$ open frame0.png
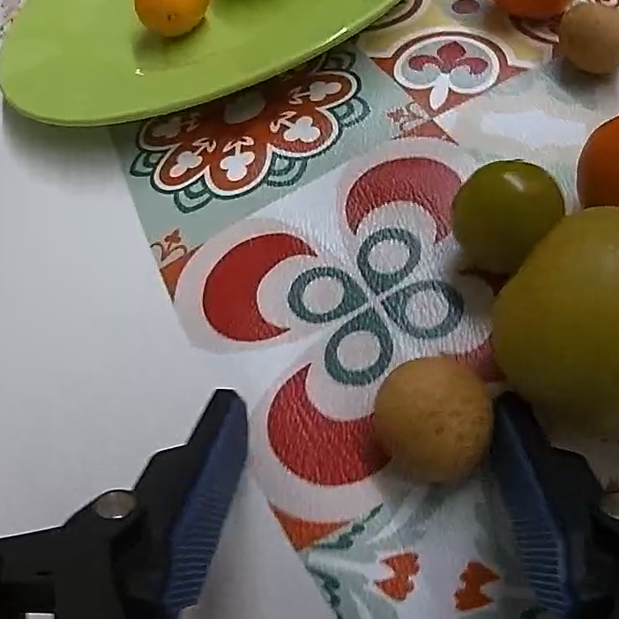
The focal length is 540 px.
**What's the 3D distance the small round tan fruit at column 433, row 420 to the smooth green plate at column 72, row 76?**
7.8 inches

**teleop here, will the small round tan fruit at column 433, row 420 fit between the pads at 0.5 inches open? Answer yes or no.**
no

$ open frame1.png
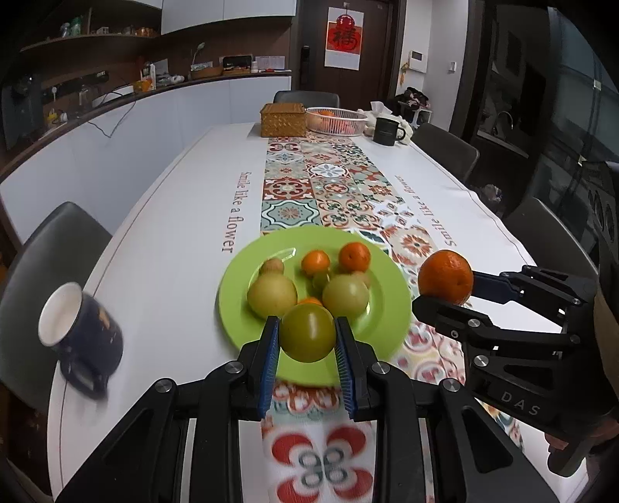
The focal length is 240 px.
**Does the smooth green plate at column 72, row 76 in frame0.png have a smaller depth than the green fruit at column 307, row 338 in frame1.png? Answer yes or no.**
no

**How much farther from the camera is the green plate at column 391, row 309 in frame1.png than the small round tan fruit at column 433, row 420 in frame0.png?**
5.8 inches

